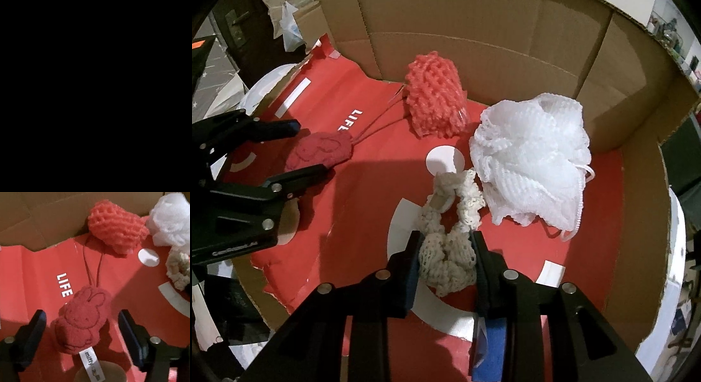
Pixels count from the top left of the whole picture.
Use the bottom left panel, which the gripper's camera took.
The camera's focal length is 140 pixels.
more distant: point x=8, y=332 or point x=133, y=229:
Point x=133, y=229.
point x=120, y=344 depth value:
137 millimetres.
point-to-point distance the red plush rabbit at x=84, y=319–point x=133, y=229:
113 millimetres.
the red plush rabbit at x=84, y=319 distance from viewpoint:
121 millimetres.
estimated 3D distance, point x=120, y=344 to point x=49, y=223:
169 millimetres.
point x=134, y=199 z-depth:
179 millimetres.
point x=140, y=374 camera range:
120 millimetres.
